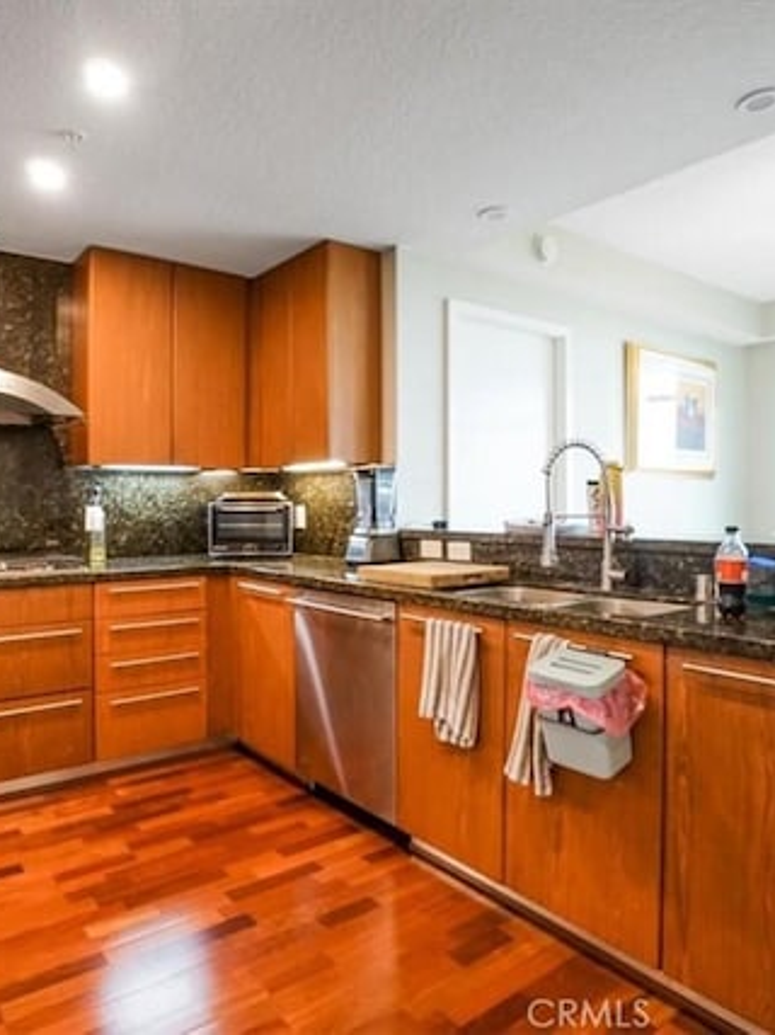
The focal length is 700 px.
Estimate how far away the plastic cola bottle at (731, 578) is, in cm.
182.3
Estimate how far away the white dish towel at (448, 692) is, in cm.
212.9
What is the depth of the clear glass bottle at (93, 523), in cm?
329.1
